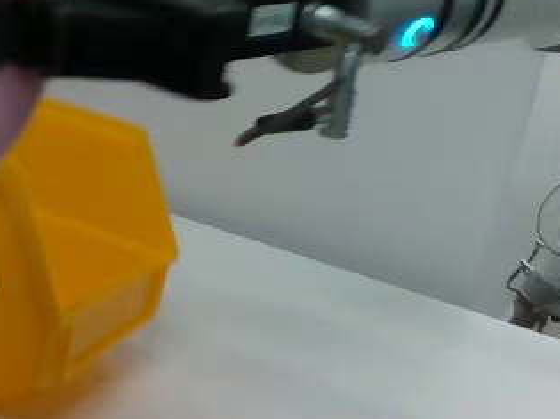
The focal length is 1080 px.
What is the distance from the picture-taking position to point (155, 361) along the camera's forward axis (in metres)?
0.596

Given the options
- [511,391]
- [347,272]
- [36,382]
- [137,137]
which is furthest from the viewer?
[347,272]

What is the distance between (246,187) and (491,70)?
0.710ft

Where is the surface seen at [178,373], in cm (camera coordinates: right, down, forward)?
(-5.5, 8.9, 58.8)

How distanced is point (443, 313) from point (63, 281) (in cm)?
32.7

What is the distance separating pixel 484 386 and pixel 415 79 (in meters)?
0.266

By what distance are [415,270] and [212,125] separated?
7.92 inches

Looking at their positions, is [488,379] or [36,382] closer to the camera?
[36,382]

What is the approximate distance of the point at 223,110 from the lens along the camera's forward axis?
884 mm

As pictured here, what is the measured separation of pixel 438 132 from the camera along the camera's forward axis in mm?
852

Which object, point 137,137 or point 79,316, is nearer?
point 79,316

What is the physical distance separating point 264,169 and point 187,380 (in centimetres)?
33.2

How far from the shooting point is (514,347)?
77.2cm

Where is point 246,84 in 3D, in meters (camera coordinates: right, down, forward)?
(-0.027, -0.102, 0.877)

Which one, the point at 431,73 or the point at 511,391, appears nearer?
the point at 511,391

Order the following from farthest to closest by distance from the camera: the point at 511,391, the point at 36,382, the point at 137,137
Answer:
the point at 511,391
the point at 137,137
the point at 36,382

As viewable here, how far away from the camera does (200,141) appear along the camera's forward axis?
2.937 feet

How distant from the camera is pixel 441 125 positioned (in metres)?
0.851

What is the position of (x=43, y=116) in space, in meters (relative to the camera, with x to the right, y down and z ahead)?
(-0.129, -0.051, 0.581)

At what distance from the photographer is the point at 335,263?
2.903ft

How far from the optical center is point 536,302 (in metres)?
2.047

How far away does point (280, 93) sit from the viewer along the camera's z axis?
87.4 centimetres
